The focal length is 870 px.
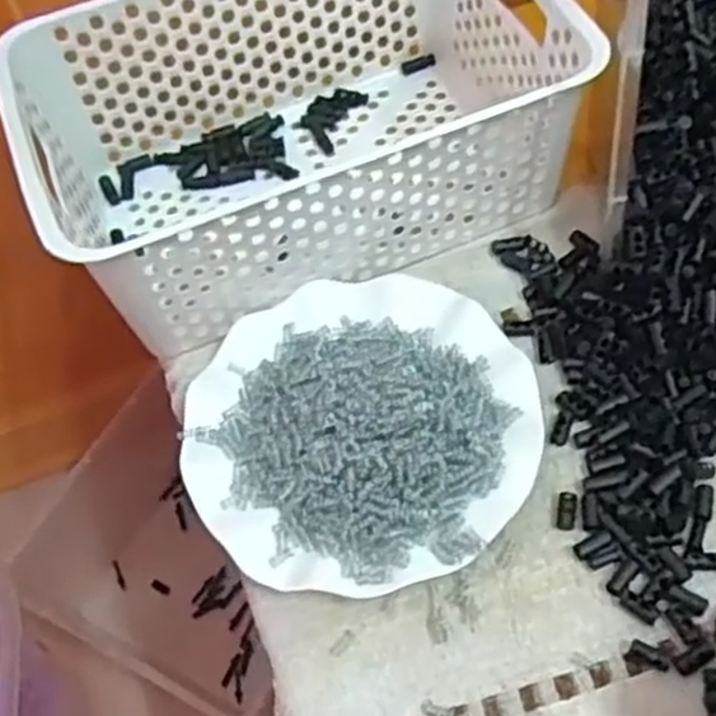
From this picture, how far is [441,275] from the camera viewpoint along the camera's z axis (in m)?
0.525

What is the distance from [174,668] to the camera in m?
0.958

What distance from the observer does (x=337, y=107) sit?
2.019 feet

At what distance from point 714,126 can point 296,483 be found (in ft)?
1.015

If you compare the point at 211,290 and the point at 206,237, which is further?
the point at 211,290

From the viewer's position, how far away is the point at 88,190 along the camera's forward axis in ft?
1.895

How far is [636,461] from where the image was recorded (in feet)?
1.437

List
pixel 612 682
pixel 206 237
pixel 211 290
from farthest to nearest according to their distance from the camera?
pixel 211 290 > pixel 206 237 > pixel 612 682

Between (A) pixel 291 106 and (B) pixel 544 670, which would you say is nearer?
(B) pixel 544 670

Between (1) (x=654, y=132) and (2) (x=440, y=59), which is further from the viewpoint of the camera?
(2) (x=440, y=59)

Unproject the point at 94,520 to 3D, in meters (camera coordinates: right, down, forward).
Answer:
(-0.290, 0.180, 0.963)

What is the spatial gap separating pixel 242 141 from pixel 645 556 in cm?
37.9

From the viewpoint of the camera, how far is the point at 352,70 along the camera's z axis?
62.3 centimetres

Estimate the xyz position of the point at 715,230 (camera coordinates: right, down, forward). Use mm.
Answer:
(189, -67, 460)

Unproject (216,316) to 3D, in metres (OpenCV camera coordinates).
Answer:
(-0.080, -0.024, 0.498)

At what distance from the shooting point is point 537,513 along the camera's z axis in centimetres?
43.8

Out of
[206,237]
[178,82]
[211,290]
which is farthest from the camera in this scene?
[178,82]

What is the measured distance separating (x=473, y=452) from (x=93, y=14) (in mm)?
346

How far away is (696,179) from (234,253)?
25.3cm

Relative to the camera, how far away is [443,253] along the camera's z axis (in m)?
0.535

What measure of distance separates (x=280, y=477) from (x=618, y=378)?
18.5cm

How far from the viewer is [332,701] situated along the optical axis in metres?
0.397

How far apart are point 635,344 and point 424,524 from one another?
0.151 m
